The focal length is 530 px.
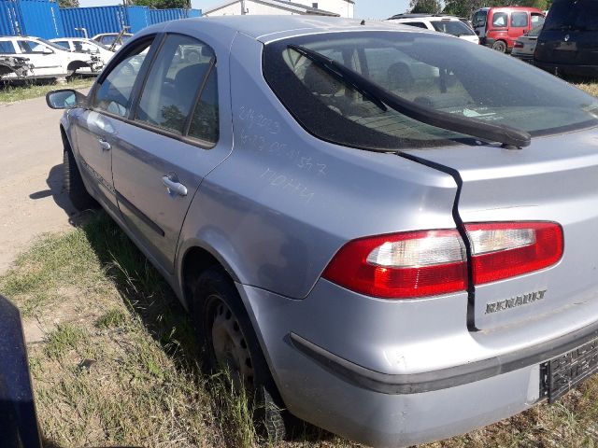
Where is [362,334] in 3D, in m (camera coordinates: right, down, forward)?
(0.18, 0.31, 1.49)

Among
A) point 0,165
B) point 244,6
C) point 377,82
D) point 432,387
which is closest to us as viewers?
point 432,387

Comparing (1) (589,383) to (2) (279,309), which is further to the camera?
(1) (589,383)

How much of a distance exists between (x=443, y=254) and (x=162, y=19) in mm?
36892

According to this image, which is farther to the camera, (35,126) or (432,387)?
(35,126)

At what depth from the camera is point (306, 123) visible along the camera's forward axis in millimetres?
1821

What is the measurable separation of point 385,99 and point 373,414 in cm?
106

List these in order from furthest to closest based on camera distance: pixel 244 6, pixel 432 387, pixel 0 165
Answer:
pixel 244 6, pixel 0 165, pixel 432 387

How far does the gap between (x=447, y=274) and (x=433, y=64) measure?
1.20 meters

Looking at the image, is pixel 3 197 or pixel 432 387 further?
pixel 3 197

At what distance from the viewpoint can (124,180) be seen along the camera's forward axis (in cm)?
308

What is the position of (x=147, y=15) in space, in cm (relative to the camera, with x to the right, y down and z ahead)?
(-934, -1285, 3278)

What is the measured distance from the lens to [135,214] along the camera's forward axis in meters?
3.02

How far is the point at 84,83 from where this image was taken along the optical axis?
706 inches

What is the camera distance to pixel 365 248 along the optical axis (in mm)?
1481

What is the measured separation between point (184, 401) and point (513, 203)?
1593 mm

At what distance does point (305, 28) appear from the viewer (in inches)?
94.9

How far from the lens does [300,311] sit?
5.40ft

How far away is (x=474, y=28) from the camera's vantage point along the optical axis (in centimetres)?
2209

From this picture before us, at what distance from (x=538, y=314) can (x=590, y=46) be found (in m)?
9.04

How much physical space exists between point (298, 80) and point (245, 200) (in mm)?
512

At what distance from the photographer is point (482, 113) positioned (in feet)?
6.61

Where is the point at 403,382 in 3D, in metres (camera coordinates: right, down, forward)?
(0.29, 0.44, 1.47)
